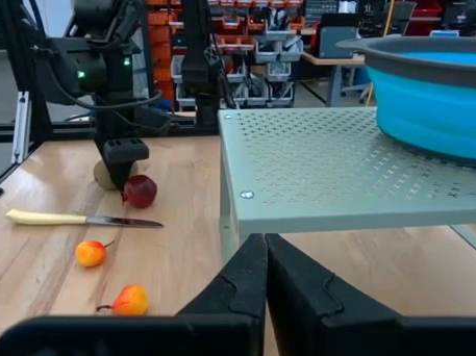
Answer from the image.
Because of the fruit at (139,194), which side of the frame is the safe lane, right or left?
1: left 2: right
2: right
Where would you grab the bowl at (468,90), its left or right side, to pull it in toward the middle of the image?
1: right 2: left
2: left
The bowl at (468,90) would vanish from the frame earliest under a pan in which direction, left or right?
1: left 2: right
1: left
